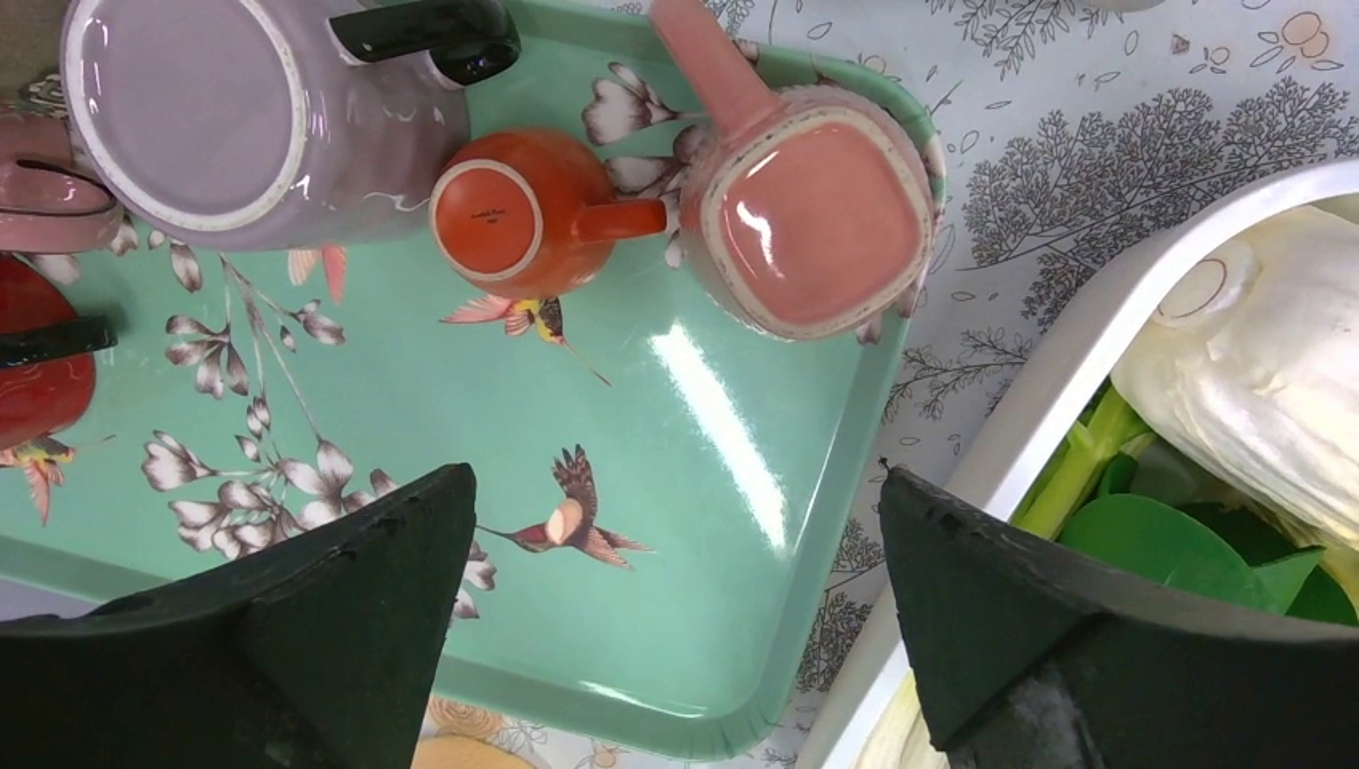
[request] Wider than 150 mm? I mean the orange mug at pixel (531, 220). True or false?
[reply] False.
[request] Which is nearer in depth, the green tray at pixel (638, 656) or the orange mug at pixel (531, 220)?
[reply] That would be the orange mug.
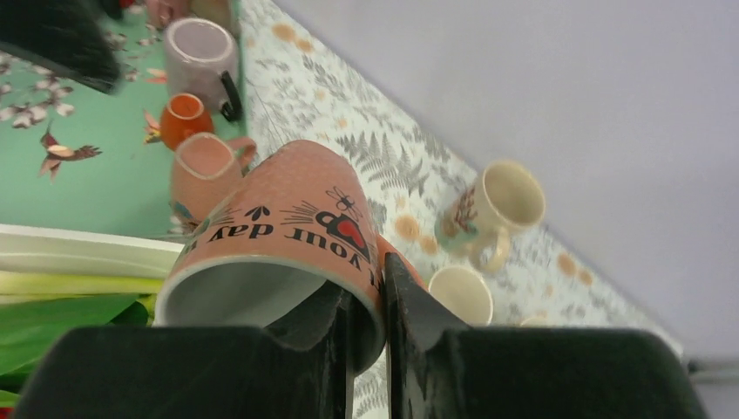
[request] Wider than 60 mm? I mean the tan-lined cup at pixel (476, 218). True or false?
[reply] True.
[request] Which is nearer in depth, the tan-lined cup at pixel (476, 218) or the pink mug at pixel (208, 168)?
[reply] That would be the pink mug.
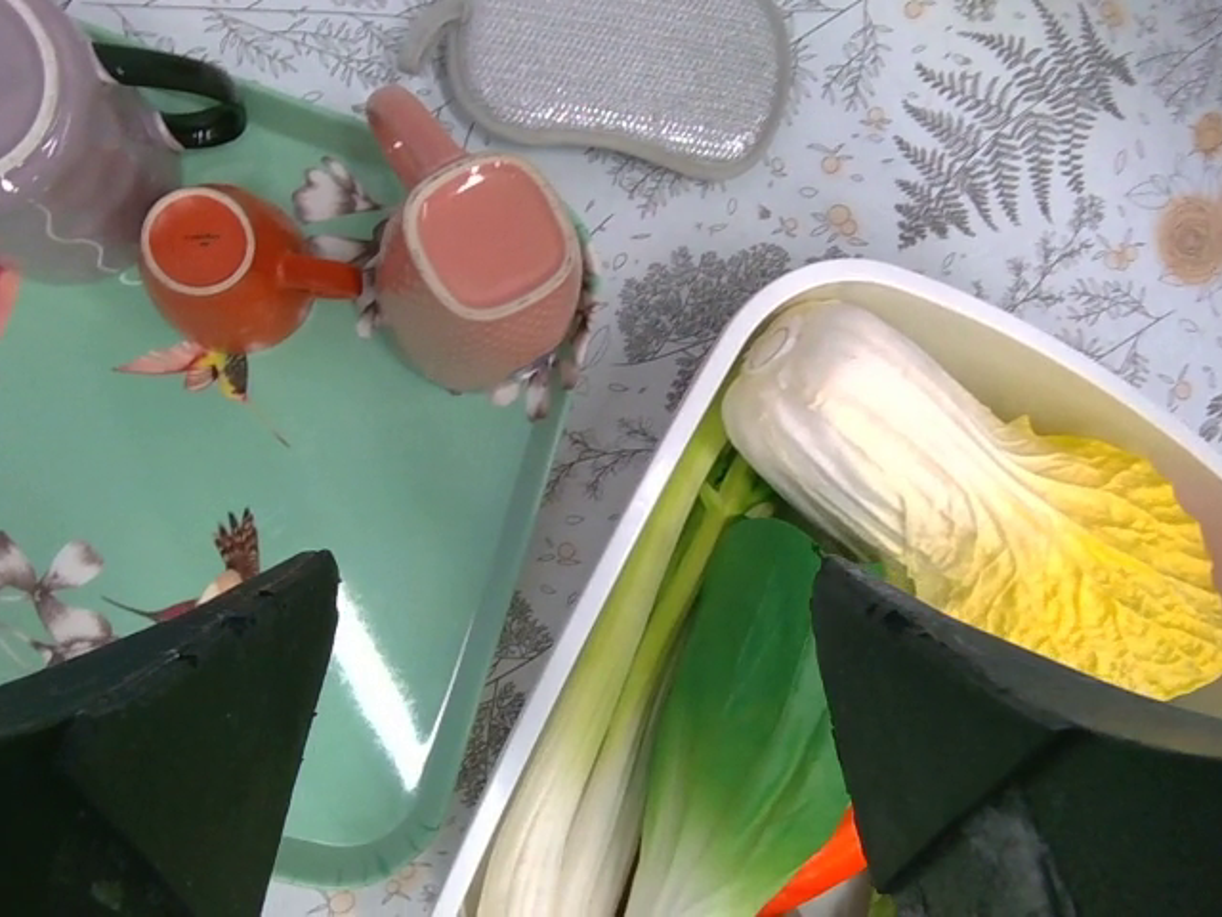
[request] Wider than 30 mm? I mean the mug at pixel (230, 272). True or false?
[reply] True.
